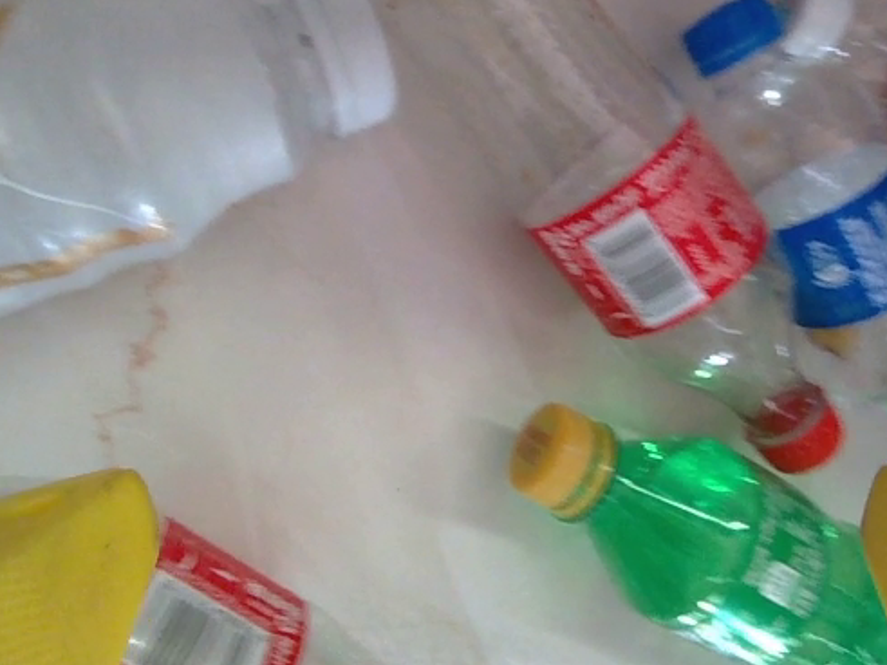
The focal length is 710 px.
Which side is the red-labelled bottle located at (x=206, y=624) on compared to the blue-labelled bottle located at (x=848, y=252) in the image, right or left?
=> left
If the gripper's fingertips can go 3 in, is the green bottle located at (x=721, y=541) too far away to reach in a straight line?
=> yes
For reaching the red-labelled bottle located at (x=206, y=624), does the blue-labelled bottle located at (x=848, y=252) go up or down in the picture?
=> down
